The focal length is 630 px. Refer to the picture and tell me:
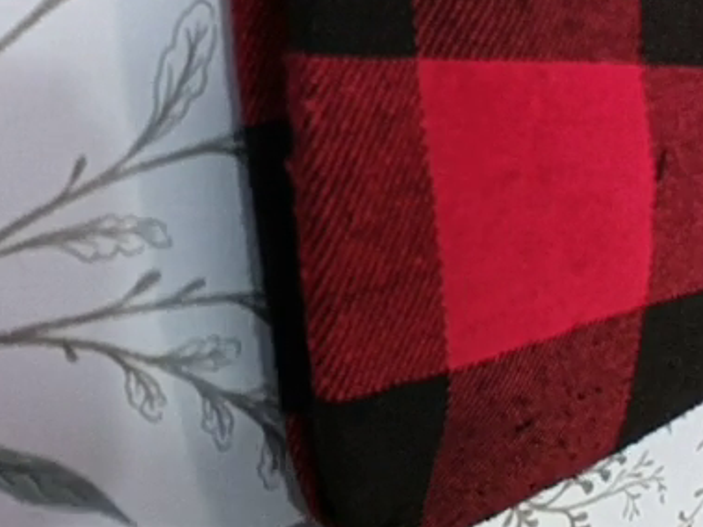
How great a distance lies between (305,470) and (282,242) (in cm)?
3.5

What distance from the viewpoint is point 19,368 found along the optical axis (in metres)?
0.07

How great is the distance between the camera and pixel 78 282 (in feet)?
0.23

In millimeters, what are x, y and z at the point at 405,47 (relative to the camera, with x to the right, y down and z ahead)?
(7, -28, 80)

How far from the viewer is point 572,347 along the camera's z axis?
0.10 m

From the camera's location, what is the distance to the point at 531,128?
9.3 cm

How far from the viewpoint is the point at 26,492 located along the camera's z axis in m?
0.07

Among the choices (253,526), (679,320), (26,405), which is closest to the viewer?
(26,405)

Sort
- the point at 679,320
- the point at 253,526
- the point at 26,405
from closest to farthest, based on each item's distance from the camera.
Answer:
the point at 26,405, the point at 253,526, the point at 679,320

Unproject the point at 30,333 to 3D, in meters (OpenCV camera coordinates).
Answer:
(-0.038, 0.009, 0.069)

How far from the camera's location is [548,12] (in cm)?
9.1

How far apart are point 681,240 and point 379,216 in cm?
7.5

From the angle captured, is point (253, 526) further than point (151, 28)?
Yes

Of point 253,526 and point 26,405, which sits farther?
point 253,526

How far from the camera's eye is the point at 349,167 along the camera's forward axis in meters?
0.08

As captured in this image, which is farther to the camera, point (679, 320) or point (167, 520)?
point (679, 320)

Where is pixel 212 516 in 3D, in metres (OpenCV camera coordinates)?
(-0.020, 0.037, 0.086)

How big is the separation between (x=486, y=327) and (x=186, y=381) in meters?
0.04

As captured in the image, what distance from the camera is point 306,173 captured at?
0.256 feet

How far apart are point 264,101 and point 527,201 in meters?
0.04

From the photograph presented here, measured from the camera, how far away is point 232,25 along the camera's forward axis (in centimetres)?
7.6

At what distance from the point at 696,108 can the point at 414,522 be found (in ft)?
0.33

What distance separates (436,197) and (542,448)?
0.170 ft
